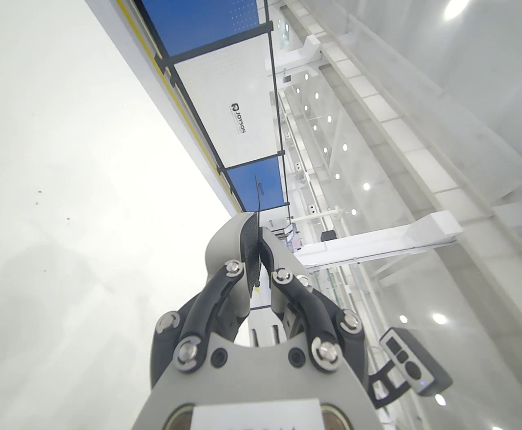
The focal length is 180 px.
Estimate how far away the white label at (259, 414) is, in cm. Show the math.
True span ≈ 3.5 cm
Opposite edges: (193, 414), (321, 414)
Span in pixels = 321 - 193 = 128 px
Depth = focal length × true span / span in pixels = 180 × 3.5 / 128 = 4.9 cm
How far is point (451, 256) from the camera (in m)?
3.139
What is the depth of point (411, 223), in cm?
359.2
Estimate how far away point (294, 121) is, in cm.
613.6
